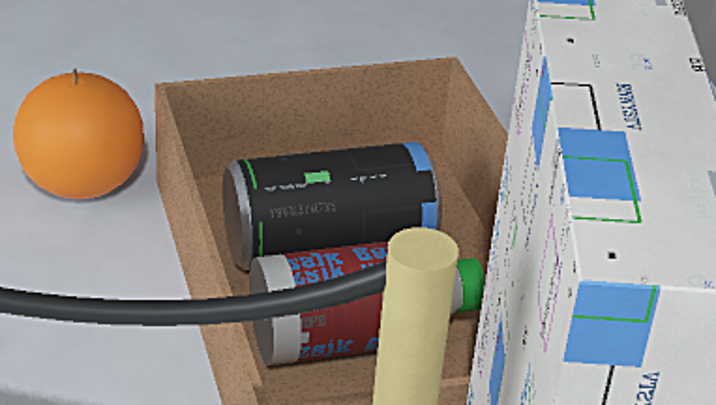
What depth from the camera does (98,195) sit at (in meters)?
0.890

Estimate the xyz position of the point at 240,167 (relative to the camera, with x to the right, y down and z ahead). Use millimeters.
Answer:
(-68, -20, 819)

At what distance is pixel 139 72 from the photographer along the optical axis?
103.4 cm

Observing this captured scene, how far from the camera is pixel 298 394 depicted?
76.2cm

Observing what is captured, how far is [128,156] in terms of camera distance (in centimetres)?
87.4

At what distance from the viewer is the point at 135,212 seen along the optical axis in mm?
892

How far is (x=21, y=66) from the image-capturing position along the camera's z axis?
1.030 metres

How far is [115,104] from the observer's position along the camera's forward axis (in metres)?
0.868

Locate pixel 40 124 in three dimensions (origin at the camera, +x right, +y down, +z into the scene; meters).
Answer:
(-0.194, -0.047, 0.855)

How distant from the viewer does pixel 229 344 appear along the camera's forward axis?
710 mm

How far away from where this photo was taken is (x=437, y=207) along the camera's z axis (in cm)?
83.5
